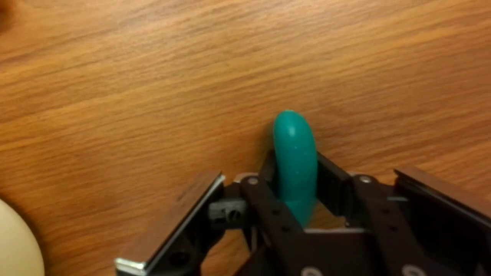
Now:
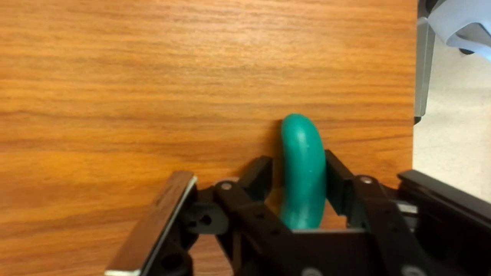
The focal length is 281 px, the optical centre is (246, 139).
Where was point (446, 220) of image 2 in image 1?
on the gripper
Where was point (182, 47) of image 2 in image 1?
out of view
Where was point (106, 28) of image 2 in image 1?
out of view
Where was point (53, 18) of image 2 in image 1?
out of view
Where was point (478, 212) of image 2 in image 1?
on the gripper
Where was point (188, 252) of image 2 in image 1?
on the gripper
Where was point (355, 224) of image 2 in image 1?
on the gripper
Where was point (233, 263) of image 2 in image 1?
on the gripper
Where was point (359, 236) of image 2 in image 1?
on the gripper
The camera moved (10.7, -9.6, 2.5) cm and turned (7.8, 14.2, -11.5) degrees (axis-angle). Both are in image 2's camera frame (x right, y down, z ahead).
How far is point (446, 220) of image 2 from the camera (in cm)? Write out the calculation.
Same point in image 1: it moves with the camera, so can't triangulate
Depth by eye: about 10.0 cm
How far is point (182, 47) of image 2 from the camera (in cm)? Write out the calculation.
Same point in image 1: out of view, so can't triangulate
Depth by eye: about 15.0 cm
